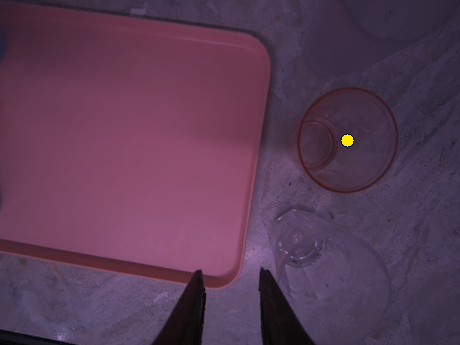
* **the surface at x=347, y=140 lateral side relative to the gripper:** right
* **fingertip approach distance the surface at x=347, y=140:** 154mm
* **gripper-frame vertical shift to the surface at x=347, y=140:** up 17mm
